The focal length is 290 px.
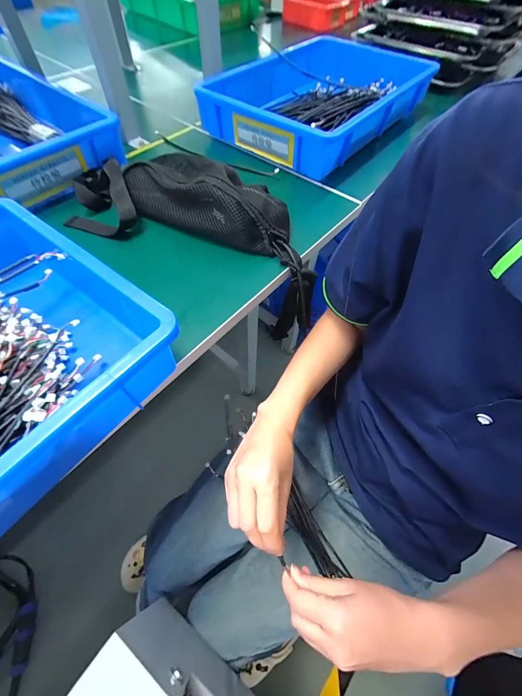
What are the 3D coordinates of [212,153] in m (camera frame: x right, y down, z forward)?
(-0.100, -0.402, 0.607)

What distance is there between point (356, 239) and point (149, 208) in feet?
1.018

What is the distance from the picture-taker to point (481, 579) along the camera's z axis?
10.85 inches

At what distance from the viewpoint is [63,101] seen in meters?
0.590

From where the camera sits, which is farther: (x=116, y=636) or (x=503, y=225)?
(x=116, y=636)

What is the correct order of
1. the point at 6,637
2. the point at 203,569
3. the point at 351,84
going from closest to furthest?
the point at 203,569
the point at 351,84
the point at 6,637

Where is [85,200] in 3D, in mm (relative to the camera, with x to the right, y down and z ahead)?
(-256, -215, 430)

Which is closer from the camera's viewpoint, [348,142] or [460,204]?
[460,204]

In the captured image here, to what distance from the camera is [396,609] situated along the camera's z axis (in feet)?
0.779

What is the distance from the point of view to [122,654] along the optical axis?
0.283 meters

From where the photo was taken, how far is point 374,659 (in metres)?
0.224

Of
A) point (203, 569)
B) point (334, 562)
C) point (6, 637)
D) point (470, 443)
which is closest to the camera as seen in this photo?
point (470, 443)

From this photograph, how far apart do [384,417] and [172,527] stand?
35.5 centimetres

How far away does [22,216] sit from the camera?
1.070 ft

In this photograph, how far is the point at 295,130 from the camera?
0.443m

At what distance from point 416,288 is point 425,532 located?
0.312 meters

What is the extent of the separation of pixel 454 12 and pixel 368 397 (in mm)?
990

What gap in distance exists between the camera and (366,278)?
28.7 centimetres

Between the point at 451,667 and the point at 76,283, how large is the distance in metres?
0.514

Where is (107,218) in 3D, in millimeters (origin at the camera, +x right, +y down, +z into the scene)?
(-227, -192, 438)

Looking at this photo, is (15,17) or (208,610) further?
(15,17)

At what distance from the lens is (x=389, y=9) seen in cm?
72.7

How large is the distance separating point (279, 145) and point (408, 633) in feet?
2.037
